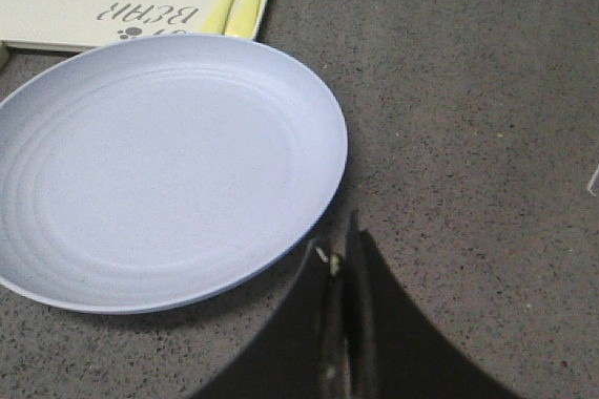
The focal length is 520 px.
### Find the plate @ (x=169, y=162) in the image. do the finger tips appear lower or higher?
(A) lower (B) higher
A

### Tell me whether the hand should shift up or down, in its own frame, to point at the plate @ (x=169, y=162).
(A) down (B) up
A

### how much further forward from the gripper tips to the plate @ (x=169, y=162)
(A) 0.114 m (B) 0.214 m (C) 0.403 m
B

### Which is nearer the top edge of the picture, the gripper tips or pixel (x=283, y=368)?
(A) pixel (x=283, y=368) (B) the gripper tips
B

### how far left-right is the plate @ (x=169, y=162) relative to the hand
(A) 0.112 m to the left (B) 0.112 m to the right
A

